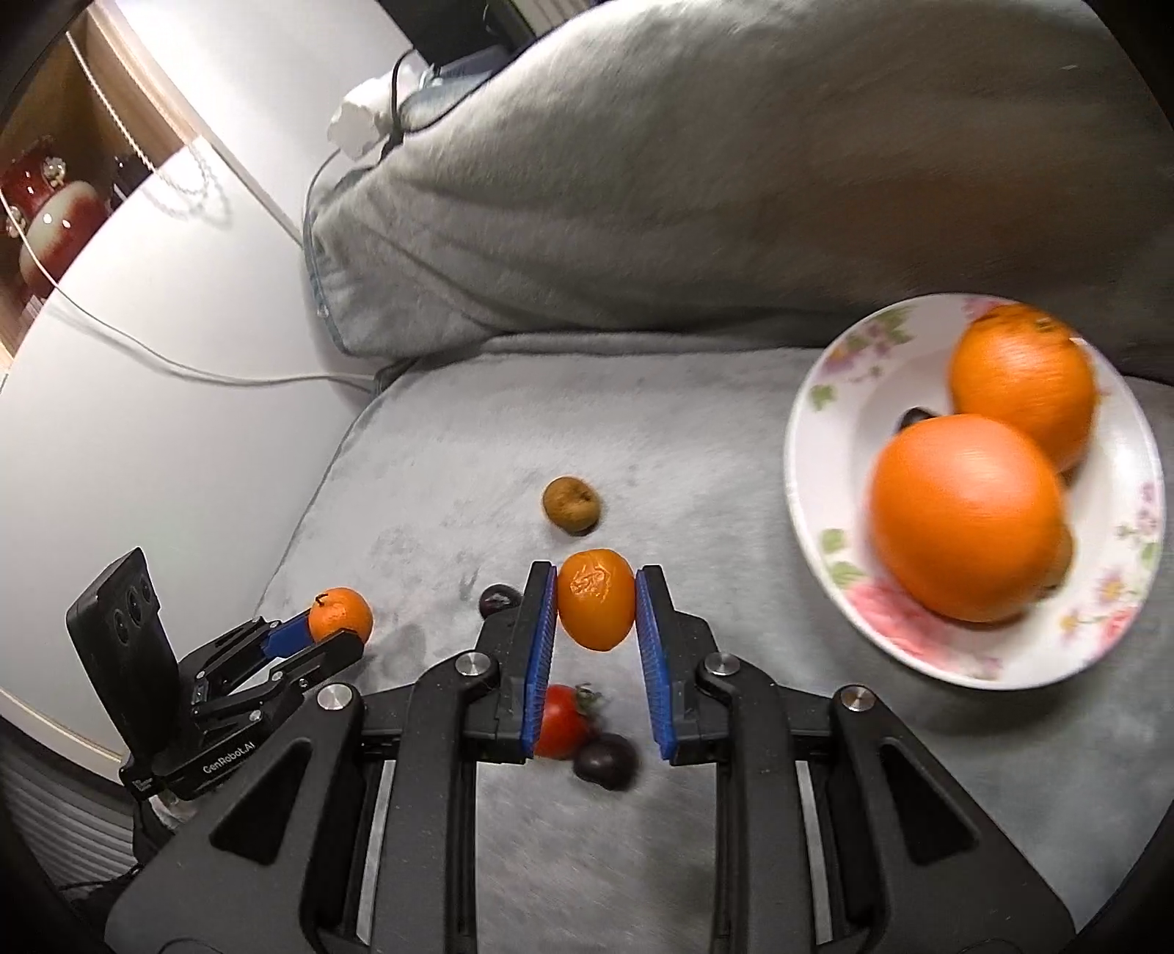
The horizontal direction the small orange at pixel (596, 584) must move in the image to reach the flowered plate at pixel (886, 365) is right.
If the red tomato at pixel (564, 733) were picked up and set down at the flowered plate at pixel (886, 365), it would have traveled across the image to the right.
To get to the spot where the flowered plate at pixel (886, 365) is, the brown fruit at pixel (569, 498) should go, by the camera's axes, 0.146 m right, 0.062 m up and 0.047 m back.
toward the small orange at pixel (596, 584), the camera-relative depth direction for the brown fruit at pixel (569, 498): closer
